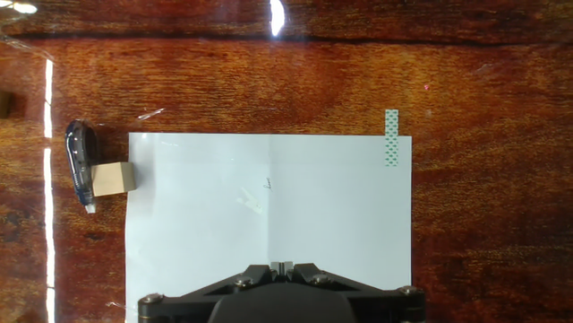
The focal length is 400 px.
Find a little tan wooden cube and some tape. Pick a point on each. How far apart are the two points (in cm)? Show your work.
Little tan wooden cube: pixel (113, 177), depth: about 39.8 cm
Tape: pixel (81, 164), depth: about 39.0 cm
Gap in the image plane: about 3.0 cm
Depth gap = 39.8 - 39.0 = 0.8 cm
Distance = sqrt(gap in the image plane^2 + depth gap^2) = sqrt(3.0^2 + 0.8^2) = 3.1 cm
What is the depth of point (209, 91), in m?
0.428
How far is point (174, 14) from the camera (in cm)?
42.8
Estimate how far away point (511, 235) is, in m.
0.424
